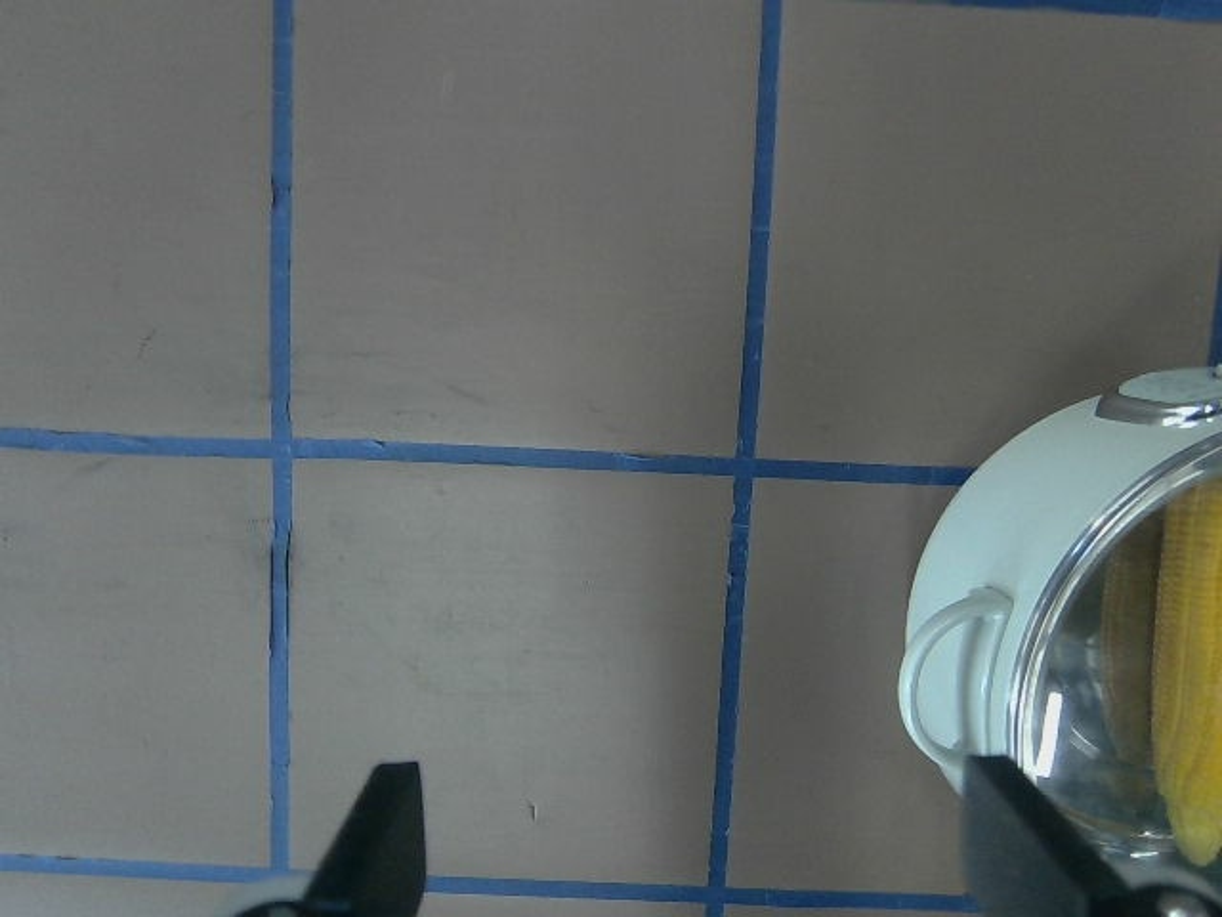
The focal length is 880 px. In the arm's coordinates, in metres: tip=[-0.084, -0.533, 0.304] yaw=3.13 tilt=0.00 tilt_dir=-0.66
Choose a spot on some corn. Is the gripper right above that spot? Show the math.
Corn: pixel (1186, 707)
Where the gripper would land: (641, 511)
Gap right in the picture ≈ 0.247 m
Gap up in the picture ≈ -0.081 m
Picture right, in the arm's axes = (cos(yaw), sin(yaw)) = (cos(3.13), sin(3.13)) = (-1.000, 0.012)
Picture up, in the arm's axes = (-sin(yaw), cos(yaw)) = (-0.012, -1.000)
Move = gap right · picture right + gap up · picture up = 0.247 · (-1.000, 0.012) + (-0.081) · (-0.012, -1.000) = (-0.246, 0.084) m
New position = tip + move = (-0.084, -0.533) + (-0.246, 0.084) = (-0.330, -0.449) m
Distance to move = √((-0.246)² + 0.084²) = 0.260 m
Lined up (within 0.02 m)? 0.260 ≥ 0.02, so no
